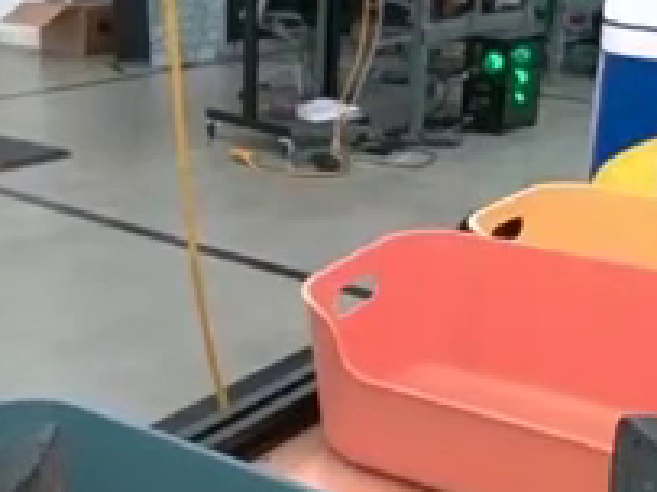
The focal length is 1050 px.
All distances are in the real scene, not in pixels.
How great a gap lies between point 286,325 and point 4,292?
0.706m

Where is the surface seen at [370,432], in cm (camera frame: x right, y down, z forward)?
(1.7, 8.2, 46.5)

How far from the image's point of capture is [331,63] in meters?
4.270

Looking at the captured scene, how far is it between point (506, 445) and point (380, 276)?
140 mm

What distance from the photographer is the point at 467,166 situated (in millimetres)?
3843

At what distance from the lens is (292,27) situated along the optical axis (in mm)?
4453

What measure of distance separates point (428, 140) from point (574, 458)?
12.546 ft

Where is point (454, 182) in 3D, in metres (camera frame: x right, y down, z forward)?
(0.415, -0.212, 3.605)

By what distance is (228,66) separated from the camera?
474.3cm

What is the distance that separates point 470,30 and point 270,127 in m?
0.941

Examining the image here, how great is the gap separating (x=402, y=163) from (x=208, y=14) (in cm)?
128.7

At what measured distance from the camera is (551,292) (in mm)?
549

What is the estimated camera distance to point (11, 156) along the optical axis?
143.02 inches

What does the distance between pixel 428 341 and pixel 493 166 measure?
3.338m

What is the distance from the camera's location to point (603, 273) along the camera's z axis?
535 mm

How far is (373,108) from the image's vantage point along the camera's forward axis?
434.9cm

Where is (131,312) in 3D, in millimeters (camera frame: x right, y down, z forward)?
(-473, 157, 2455)

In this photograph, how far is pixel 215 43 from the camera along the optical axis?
4.670 meters
